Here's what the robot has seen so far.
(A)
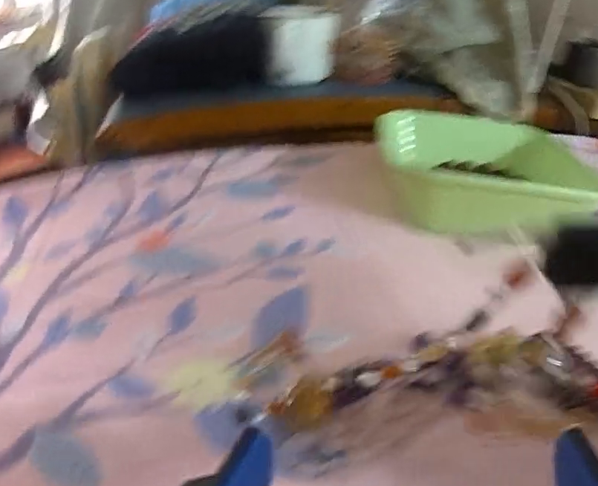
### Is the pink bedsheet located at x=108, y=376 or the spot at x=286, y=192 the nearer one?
The pink bedsheet located at x=108, y=376

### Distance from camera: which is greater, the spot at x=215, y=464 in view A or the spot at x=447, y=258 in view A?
The spot at x=447, y=258 in view A

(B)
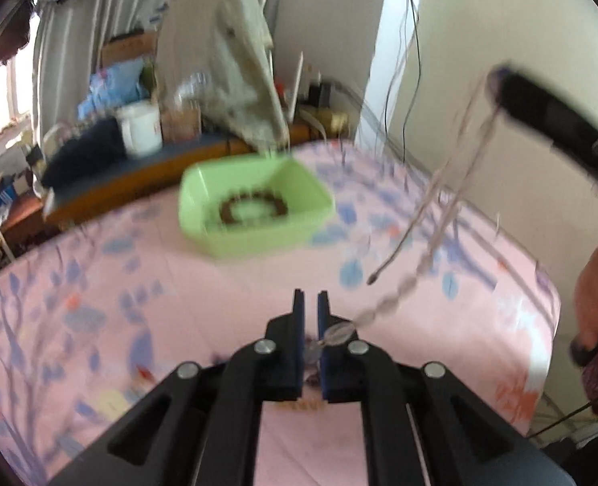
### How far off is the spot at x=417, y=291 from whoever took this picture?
25.7 cm

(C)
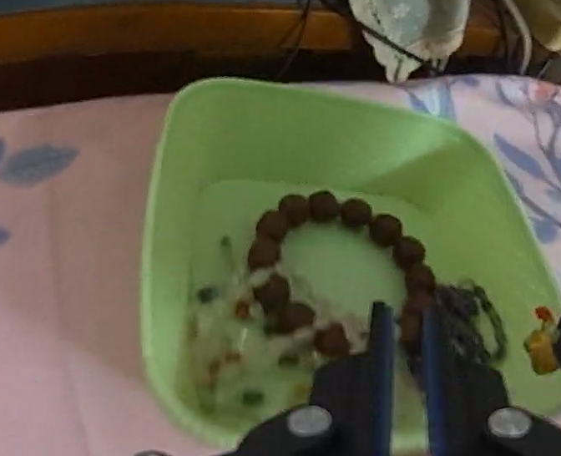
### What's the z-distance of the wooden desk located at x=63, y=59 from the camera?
27.5 cm

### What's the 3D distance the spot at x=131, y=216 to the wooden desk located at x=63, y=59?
11.5 cm

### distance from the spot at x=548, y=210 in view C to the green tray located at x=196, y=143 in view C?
24.6 cm

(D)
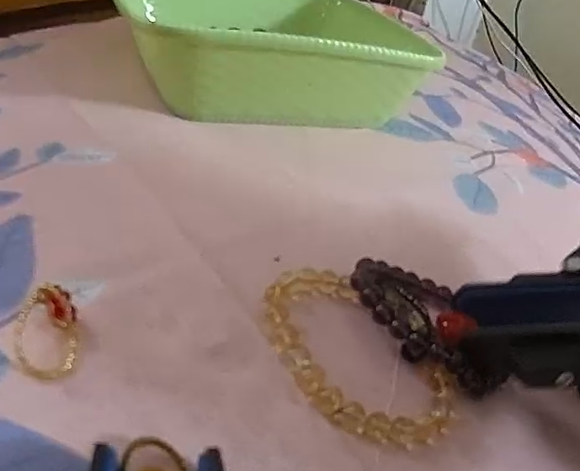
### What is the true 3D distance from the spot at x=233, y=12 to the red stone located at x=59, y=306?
29.1 cm

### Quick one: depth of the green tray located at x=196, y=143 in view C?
23.8 cm

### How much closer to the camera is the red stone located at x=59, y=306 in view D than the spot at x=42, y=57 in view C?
12.7 cm

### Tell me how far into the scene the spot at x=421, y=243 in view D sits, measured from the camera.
21.9 cm

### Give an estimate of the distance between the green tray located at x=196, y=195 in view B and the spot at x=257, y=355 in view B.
29.3 cm

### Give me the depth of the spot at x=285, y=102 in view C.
24.8 cm

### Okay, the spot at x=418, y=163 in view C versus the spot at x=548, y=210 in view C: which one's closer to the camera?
The spot at x=418, y=163 in view C

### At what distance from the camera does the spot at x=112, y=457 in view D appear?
10.1 cm

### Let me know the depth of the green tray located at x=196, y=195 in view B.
31.7 cm

